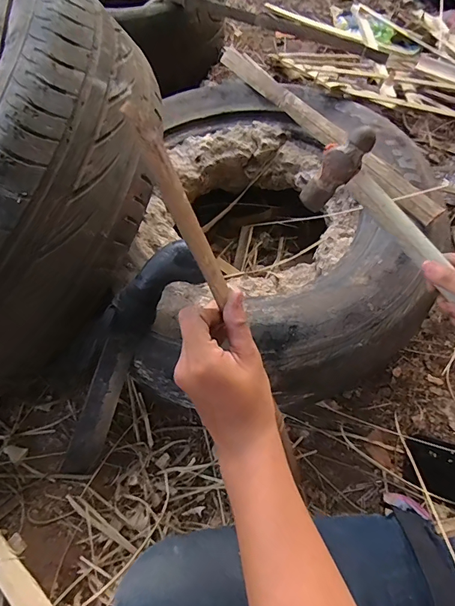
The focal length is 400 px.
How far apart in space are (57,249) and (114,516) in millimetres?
374

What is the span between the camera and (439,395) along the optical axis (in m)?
0.619

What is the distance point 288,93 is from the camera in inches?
26.21

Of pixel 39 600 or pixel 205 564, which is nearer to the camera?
pixel 205 564

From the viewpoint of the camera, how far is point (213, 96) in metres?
0.725

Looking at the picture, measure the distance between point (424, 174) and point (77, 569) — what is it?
709 millimetres

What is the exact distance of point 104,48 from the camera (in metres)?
0.434

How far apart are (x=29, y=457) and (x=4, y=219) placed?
15.17 inches

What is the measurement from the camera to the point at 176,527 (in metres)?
0.533

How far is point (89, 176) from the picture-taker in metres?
0.399

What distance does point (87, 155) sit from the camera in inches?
15.56

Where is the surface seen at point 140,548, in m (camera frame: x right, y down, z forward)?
(-0.114, 0.319, 0.520)

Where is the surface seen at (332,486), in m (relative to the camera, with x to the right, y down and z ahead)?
(0.146, 0.256, 0.559)

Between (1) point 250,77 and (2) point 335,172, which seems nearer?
(2) point 335,172

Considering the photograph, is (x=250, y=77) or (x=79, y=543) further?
(x=250, y=77)

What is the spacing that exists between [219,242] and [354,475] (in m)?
0.453

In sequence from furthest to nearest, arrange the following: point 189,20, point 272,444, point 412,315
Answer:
point 189,20 > point 412,315 > point 272,444

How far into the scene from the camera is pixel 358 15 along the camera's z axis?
3.485 feet

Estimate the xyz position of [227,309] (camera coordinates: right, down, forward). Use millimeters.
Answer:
(0, 5, 314)

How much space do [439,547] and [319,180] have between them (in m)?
0.403

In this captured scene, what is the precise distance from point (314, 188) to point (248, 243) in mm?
330

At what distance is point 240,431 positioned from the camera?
0.304 m

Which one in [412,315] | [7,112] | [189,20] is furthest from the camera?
[189,20]
